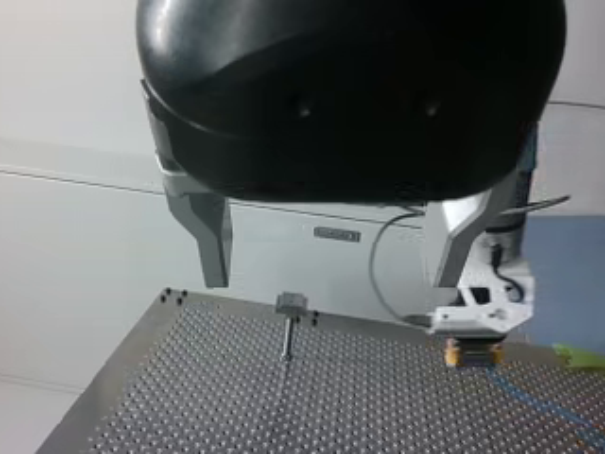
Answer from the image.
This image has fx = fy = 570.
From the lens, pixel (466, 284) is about 602 mm away.
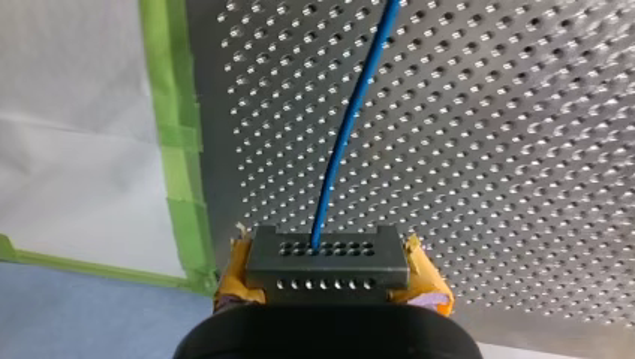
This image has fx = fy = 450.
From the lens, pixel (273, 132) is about 408 mm away.
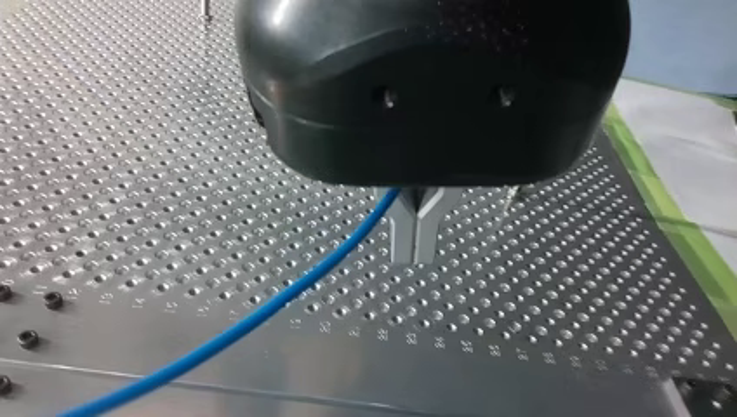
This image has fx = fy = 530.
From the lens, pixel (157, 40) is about 638 mm away.
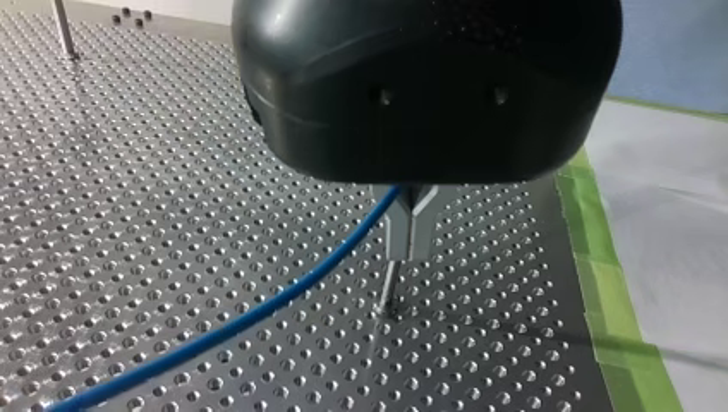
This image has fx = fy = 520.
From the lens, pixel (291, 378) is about 326 mm away.
